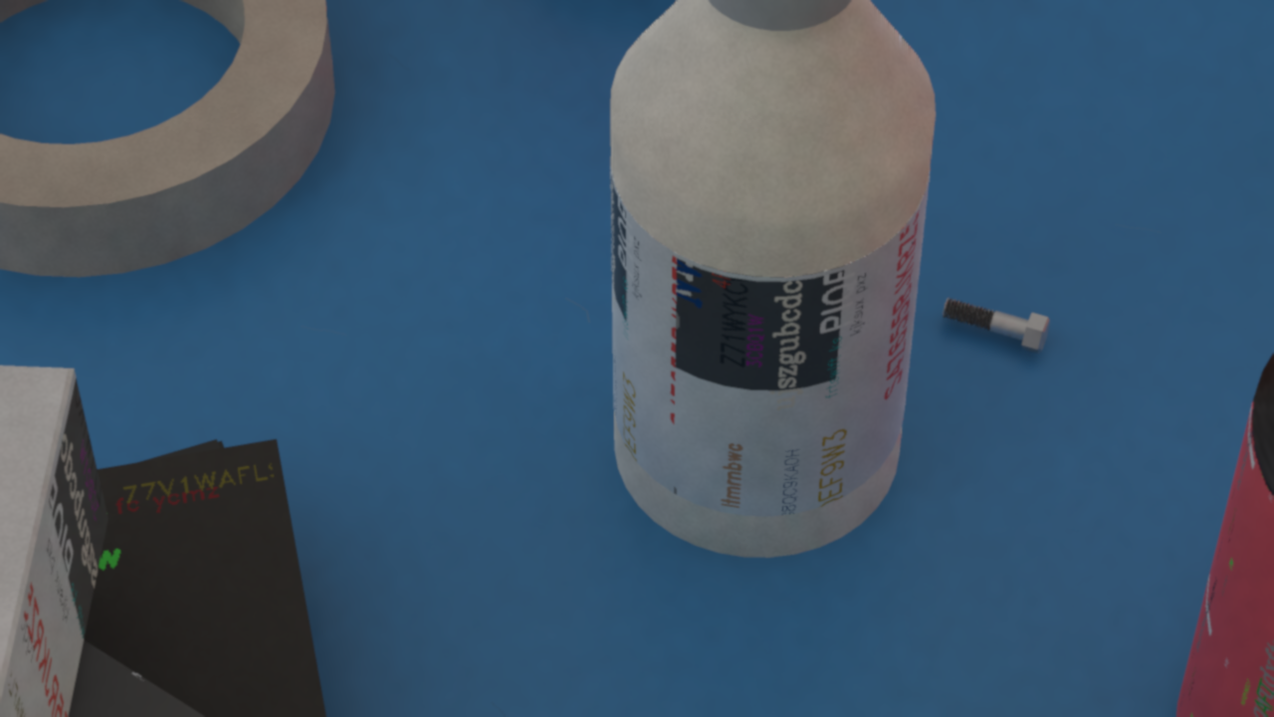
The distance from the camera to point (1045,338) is 27.1 in.
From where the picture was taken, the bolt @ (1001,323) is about 27.1 in away.
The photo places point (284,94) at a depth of 27.9 in.
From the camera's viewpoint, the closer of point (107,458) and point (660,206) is point (660,206).
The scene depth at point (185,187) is 27.3 in.
